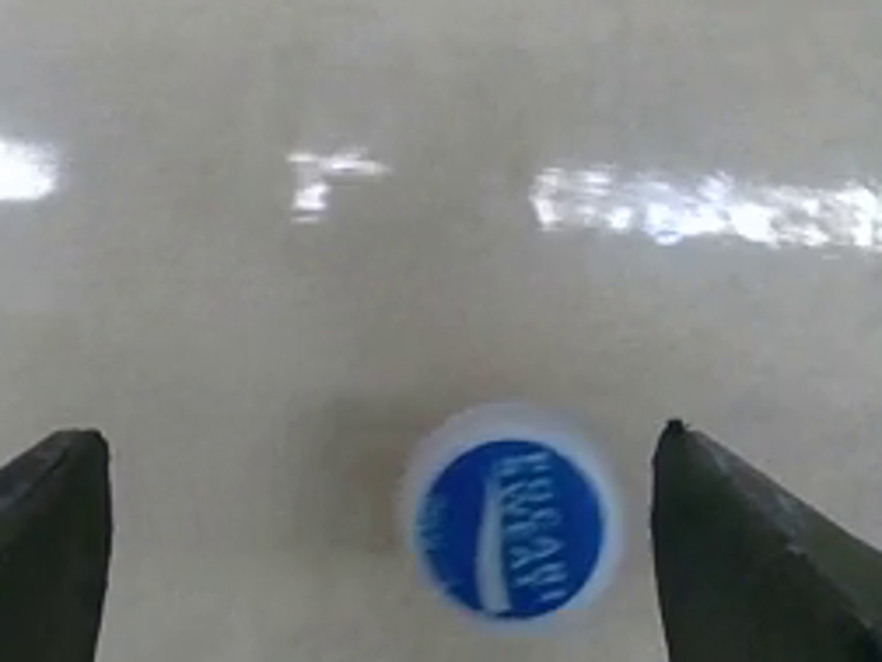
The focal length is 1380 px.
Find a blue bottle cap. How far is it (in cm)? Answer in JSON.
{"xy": [512, 516], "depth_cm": 18.1}
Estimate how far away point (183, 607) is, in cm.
20.0
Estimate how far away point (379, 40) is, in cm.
19.4
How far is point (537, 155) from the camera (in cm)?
19.5
